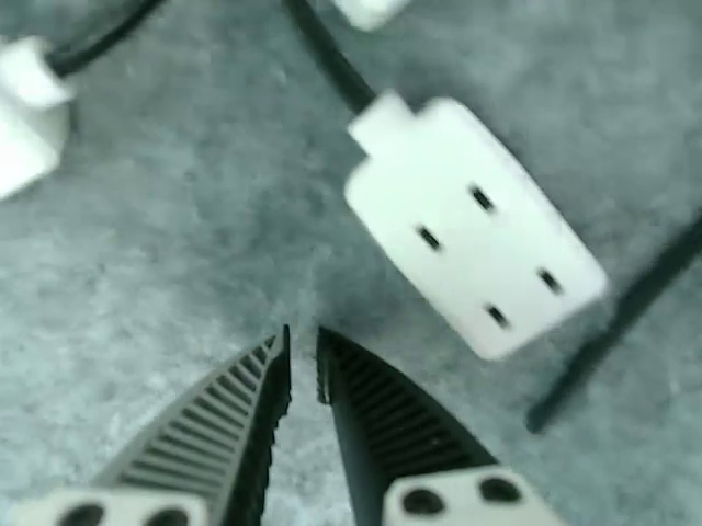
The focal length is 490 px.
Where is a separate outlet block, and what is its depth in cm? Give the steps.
Location: (452, 207)
Endpoints: (372, 106), (549, 330)
Apparent span = sqrt((549 - 372)^2 + (330 - 106)^2) = 285 px
True span ≈ 5.5 cm
Depth = focal length * true span / apparent span = 490 * 5.5 / 285 = 9.5 cm
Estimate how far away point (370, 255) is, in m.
0.118
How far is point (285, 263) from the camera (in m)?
0.119
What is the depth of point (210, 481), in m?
0.077
